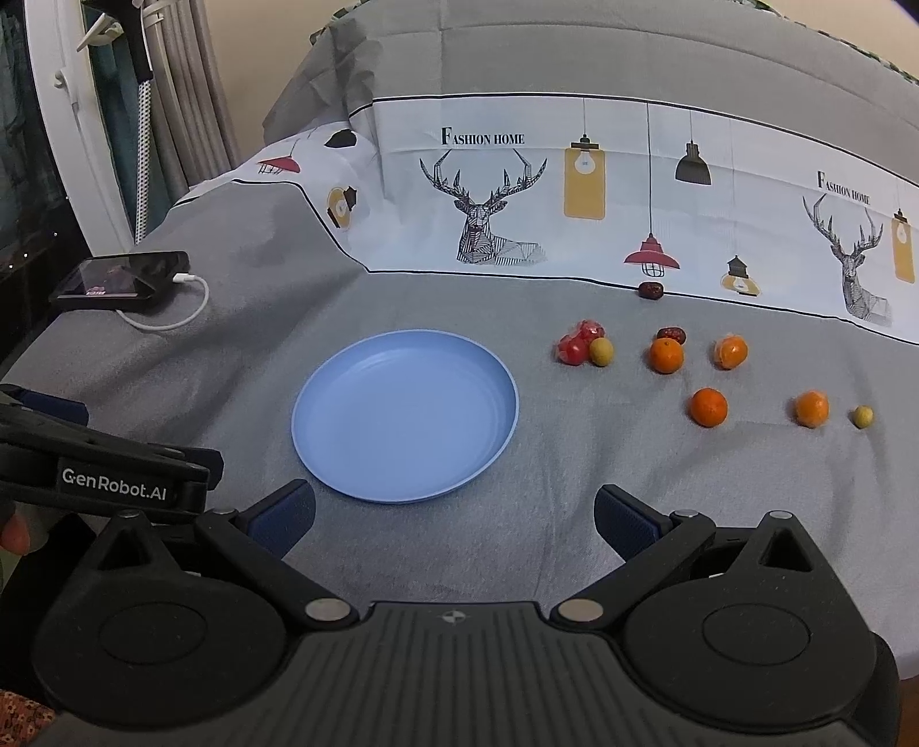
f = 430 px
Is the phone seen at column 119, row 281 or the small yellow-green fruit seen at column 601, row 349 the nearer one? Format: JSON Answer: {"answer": "phone"}
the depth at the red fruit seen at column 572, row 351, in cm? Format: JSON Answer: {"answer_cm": 41.8}
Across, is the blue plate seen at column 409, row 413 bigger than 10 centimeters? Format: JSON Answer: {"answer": true}
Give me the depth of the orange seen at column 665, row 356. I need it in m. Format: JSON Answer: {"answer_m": 0.392}
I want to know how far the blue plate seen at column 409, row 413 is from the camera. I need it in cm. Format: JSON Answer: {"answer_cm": 38.3}
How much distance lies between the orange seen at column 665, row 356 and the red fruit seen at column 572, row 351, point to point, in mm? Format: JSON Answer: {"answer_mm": 95}
